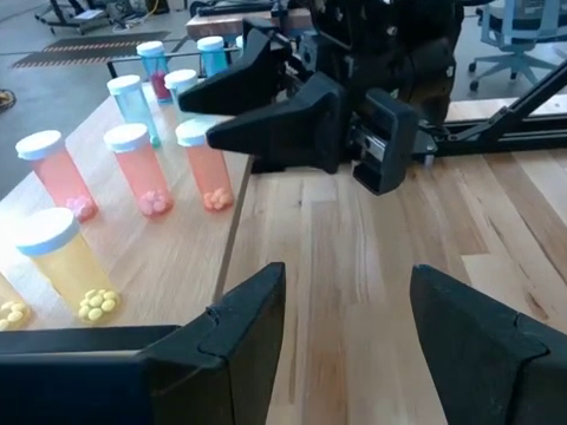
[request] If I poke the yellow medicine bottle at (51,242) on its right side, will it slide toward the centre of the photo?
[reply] No
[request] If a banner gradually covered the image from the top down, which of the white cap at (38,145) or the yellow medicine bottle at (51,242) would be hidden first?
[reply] The white cap
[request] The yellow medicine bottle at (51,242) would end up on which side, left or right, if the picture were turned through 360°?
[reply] Left
